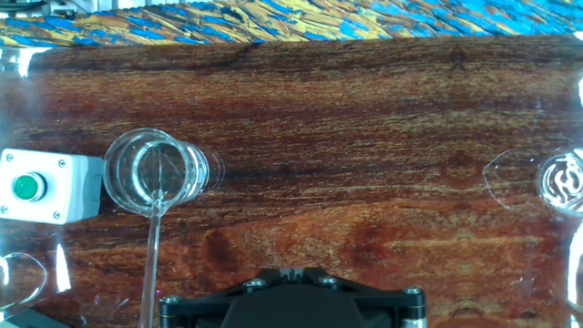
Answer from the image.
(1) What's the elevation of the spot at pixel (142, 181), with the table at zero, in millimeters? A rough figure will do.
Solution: 31 mm.
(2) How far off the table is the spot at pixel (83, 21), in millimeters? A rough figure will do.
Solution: 17 mm.
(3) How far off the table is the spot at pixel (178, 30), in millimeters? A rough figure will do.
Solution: 0 mm.
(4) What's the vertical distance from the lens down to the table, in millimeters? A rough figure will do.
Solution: 489 mm.
